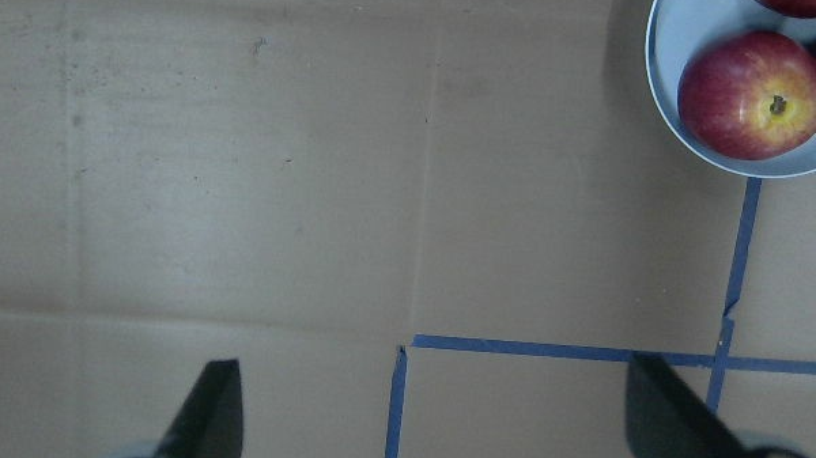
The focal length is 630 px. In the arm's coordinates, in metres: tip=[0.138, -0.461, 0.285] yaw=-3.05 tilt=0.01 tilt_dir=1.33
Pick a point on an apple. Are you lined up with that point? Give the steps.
Apple: at (748, 90)
Where the gripper would land: (404, 183)
Gap right in the picture ~ 0.198 m
Gap up in the picture ~ 0.063 m
Picture right, in the arm's axes = (cos(yaw), sin(yaw)) = (cos(-3.05), sin(-3.05)) = (-0.996, -0.091)
Picture up, in the arm's axes = (-sin(yaw), cos(yaw)) = (0.091, -0.996)
Move = gap right * picture right + gap up * picture up = 0.198 * (-0.996, -0.091) + 0.063 * (0.091, -0.996) = (-0.191, -0.081) m
Goal = tip + move = (0.138, -0.461) + (-0.191, -0.081) = (-0.053, -0.542) m
Distance to move = sqrt((-0.191)**2 + (-0.081)**2) = 0.207 m
Lined up (within 0.02 m)? 0.207 >= 0.02, so no
